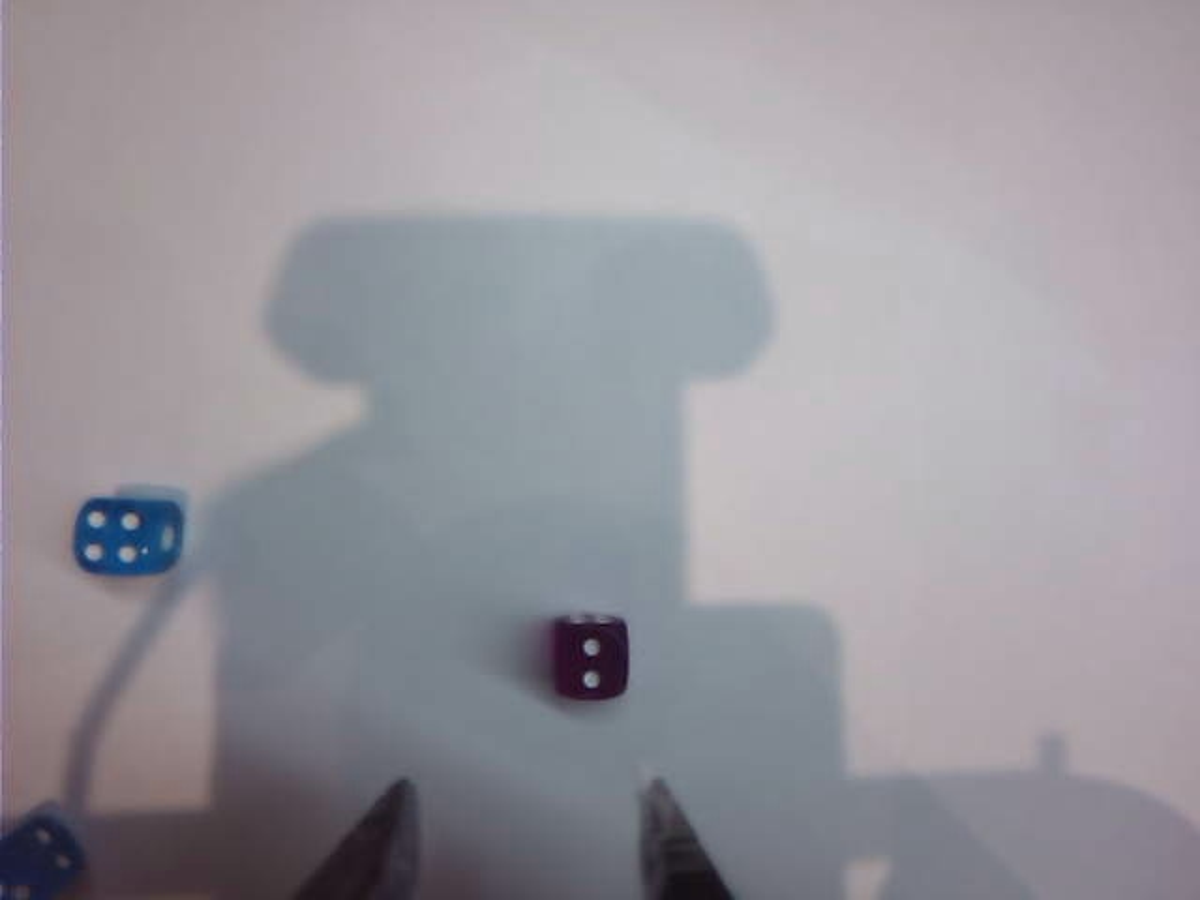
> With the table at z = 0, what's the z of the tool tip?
4.7 cm.
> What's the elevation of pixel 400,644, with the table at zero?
0.0 cm.
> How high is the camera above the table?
14.5 cm.
